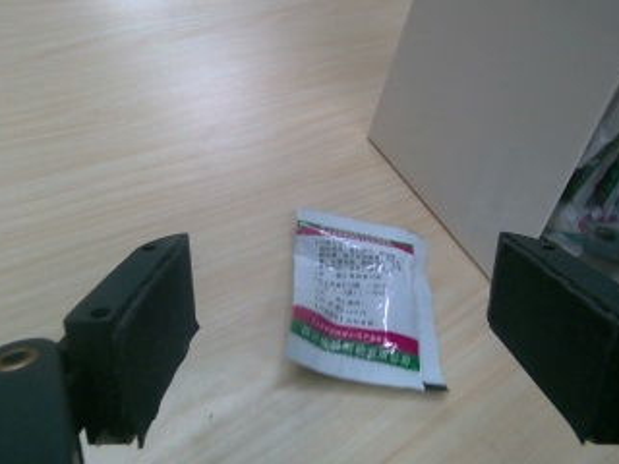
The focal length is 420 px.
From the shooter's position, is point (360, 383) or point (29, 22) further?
point (29, 22)

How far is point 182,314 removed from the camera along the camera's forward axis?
0.292ft

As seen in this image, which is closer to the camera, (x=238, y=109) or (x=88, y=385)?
(x=88, y=385)

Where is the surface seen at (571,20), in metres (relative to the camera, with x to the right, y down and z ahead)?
(0.088, -0.072, 0.142)

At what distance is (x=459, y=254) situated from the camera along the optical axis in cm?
21.9

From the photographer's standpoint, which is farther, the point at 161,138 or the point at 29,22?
the point at 29,22

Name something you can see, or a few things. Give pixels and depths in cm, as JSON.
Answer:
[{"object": "packet", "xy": [360, 294], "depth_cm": 18.6}]

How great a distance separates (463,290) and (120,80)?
9.09 inches

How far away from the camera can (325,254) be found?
0.198 m

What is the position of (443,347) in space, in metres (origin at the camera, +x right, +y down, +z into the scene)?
(0.059, 0.051, 0.187)

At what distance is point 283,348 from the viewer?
0.173 m

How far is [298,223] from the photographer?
0.211 metres

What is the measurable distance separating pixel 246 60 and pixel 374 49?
4.19 inches

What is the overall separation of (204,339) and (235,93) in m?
0.163

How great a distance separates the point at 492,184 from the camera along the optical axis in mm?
192

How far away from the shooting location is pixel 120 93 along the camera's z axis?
24.5cm

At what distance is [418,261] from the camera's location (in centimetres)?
20.9

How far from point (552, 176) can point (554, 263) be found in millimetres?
102
